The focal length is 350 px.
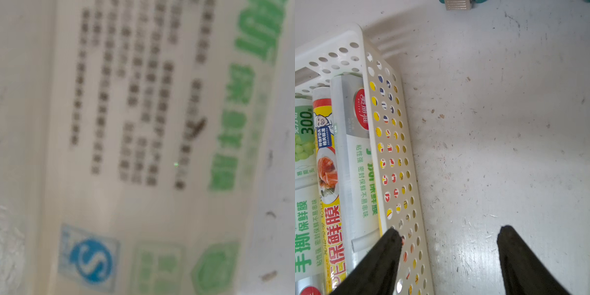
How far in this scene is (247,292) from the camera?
0.370 feet

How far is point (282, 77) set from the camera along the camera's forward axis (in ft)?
0.339

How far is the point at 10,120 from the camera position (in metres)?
0.097

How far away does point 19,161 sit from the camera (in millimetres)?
99

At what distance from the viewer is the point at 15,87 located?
0.313 ft

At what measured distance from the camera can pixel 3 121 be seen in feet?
0.316

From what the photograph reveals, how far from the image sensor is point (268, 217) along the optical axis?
110 mm
